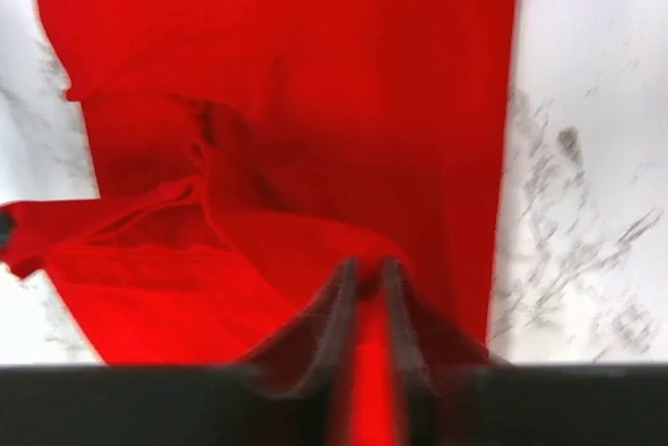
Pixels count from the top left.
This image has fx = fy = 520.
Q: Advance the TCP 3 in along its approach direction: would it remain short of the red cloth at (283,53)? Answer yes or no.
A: Yes
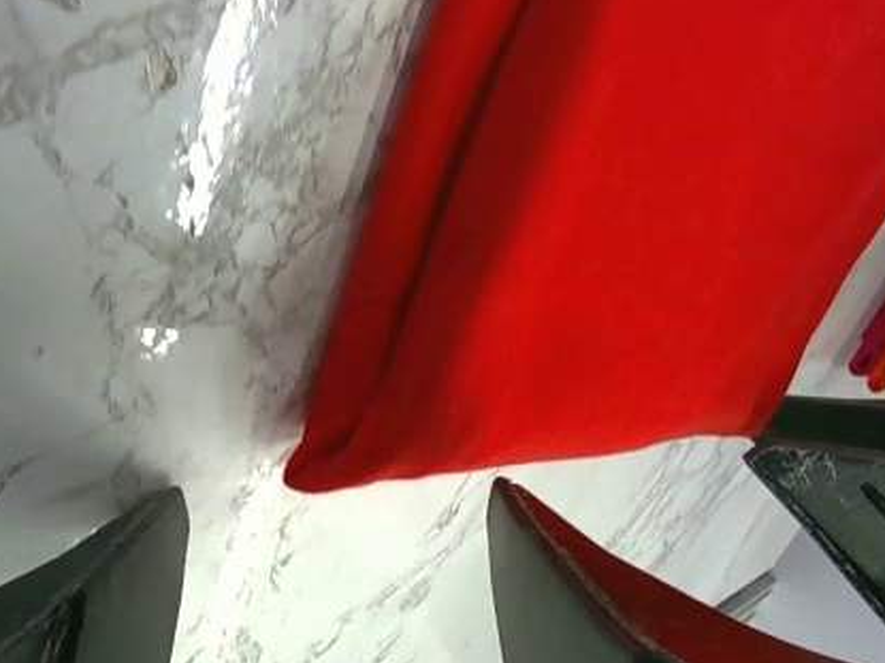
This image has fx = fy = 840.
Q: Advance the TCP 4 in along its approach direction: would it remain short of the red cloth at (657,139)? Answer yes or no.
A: No
